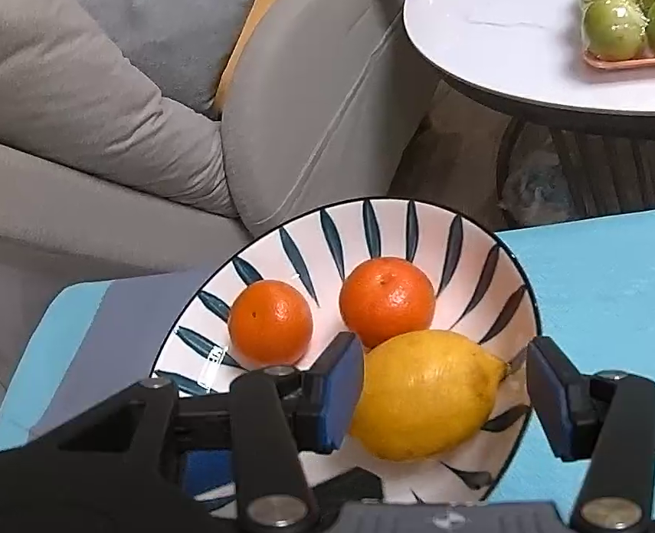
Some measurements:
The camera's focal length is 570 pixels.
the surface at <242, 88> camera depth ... 64.5cm
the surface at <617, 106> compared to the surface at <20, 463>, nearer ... The surface at <20, 463>
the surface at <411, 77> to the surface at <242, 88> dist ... 39.6cm
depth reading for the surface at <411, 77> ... 93.3cm
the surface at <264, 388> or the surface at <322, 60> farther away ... The surface at <322, 60>
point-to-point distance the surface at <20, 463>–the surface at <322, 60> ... 72.0cm
